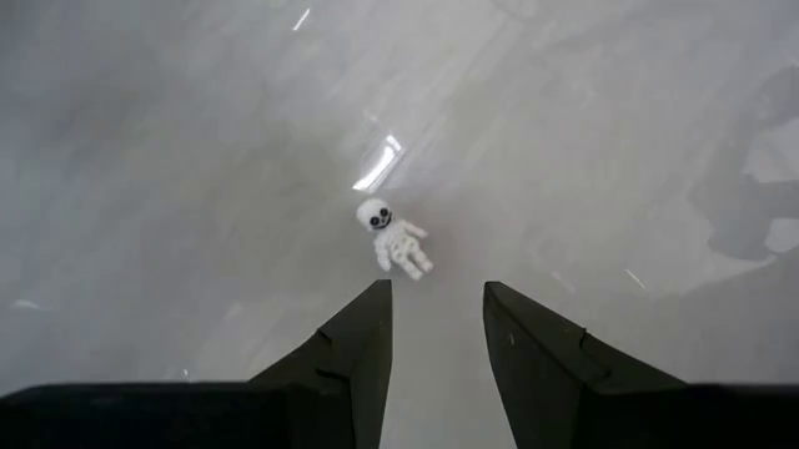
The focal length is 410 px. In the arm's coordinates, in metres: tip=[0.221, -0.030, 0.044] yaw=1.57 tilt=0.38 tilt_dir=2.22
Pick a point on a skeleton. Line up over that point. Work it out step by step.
Skeleton: pixel (393, 235)
Going straight down, the gripper lands at: (392, 264)
Error right in the picture ~ 0.000 m
Error up in the picture ~ 0.011 m
Picture right, in the arm's axes = (cos(yaw), sin(yaw)) = (cos(1.57), sin(1.57)) = (0.001, 1.000)
Picture up, in the arm's axes = (-sin(yaw), cos(yaw)) = (-1.000, 0.001)
Move = error right * picture right + error up * picture up = 0.000 * (0.001, 1.000) + 0.011 * (-1.000, 0.001) = (-0.011, 0.000) m
Target = tip + move = (0.221, -0.030) + (-0.011, 0.000) = (0.210, -0.030) m
Length of the move = sqrt((-0.011)**2 + 0.000**2) = 0.011 m
Lined up already (within 0.02 m)? 0.011 < 0.02, so yes
